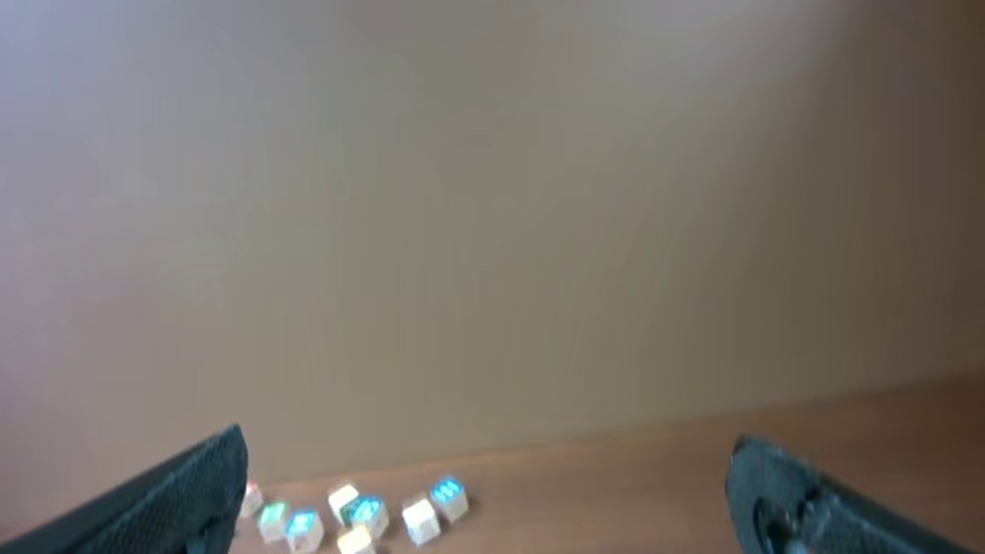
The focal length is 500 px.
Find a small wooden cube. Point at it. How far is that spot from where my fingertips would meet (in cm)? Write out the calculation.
Where the fingertips would meet: pixel (486, 458), depth ~ 9.5 cm
Small wooden cube: pixel (450, 499), depth ~ 56.8 cm
Forward = object depth - fingertip depth = 56.8 - 9.5 = 47.3 cm
Right of the fingertips ~ -4.3 cm
Down from the fingertips ~ 22.1 cm
Distance = sqrt(forward**2 + right**2 + down**2) = sqrt(47.3**2 + (-4.3)**2 + 22.1**2) = 52.4 cm
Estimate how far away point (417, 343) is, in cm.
64.5
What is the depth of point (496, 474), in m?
0.63
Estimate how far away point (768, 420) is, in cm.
60.6
